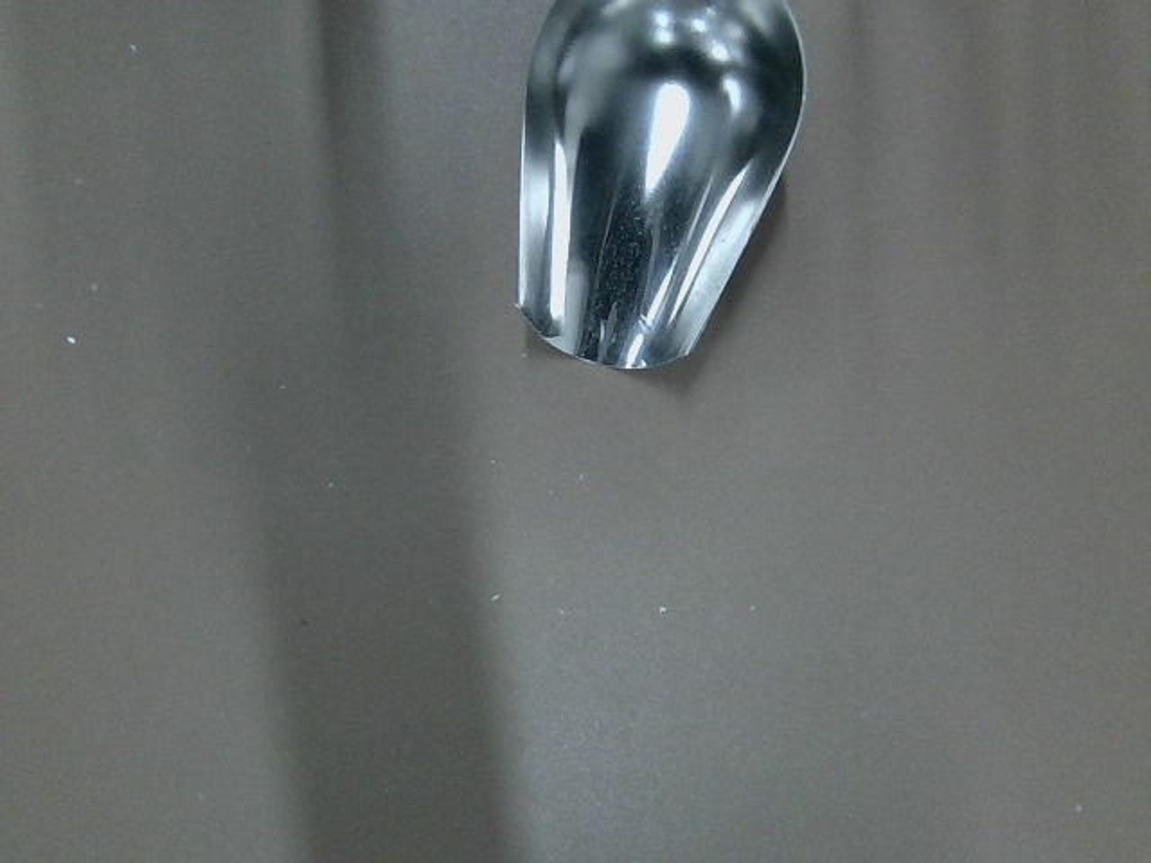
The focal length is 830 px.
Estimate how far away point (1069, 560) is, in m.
0.328
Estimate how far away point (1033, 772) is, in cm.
33.4
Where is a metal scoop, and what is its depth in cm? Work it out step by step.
Location: (666, 103)
Edges: (521, 179), (775, 186)
Apparent span = sqrt((775 - 521)^2 + (186 - 179)^2) = 254 px
Physical span: about 9.0 cm
Depth = focal length * physical span / apparent span = 830 * 9.0 / 254 = 29.4 cm
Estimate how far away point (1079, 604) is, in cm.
32.9
